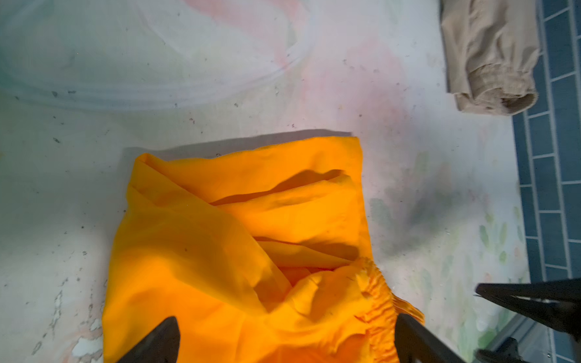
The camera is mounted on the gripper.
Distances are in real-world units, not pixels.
How far are the spot at (72,300) and the spot at (394,35) from each other? 438mm
What's the depth of the spot at (197,150) in this frame? 185mm
Say the depth of the spot at (72,300). 138mm
For this image, is the camera closer to the spot at (26,215) or not, when compared with the spot at (540,41)? True or false? true
I'm wondering how far the spot at (105,126) is from the spot at (540,41). 685mm
What's the depth to the spot at (394,35)? 329mm
What's the distance to the spot at (191,139) from the camera position? 183mm
